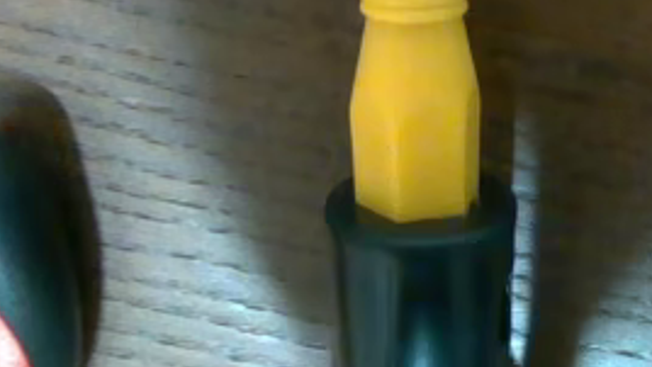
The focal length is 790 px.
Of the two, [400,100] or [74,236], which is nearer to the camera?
[400,100]

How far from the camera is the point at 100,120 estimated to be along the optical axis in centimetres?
9.1

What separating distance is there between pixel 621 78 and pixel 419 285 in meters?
0.03

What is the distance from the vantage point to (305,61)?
8.3 centimetres

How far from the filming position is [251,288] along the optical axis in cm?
9.7

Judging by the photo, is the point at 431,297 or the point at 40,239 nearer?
the point at 431,297

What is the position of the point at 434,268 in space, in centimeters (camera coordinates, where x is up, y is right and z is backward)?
(-0.7, 0.9, -6.7)

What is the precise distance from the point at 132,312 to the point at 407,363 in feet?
0.15

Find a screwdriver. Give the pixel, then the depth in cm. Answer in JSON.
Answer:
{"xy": [414, 64], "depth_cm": 6.5}

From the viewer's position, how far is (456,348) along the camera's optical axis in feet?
0.23

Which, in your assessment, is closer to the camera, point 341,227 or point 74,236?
point 341,227

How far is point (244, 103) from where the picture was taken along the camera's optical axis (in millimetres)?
87

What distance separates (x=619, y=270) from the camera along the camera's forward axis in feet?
0.28

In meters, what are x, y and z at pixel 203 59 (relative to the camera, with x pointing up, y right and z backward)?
(0.013, -0.012, -0.085)

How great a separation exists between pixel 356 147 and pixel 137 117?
0.101 feet

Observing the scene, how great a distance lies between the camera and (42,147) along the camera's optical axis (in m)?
0.09

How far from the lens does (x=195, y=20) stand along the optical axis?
3.30 inches

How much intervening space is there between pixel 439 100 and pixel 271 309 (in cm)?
4.2
